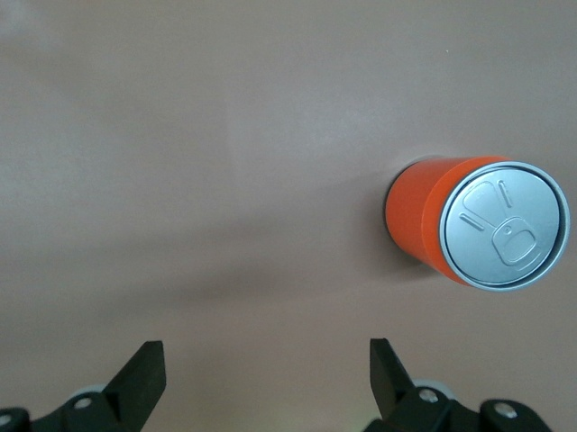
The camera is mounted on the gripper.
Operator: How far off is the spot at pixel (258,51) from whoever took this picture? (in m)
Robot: 0.585
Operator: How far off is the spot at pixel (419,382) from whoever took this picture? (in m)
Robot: 0.677
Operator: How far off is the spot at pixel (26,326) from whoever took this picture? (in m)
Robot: 0.643
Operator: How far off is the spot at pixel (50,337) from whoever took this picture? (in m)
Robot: 0.647
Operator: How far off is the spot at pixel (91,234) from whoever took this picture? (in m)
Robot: 0.622
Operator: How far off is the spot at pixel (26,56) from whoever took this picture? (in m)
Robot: 0.577
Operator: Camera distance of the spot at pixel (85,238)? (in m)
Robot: 0.623
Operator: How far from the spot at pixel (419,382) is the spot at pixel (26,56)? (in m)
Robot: 0.916
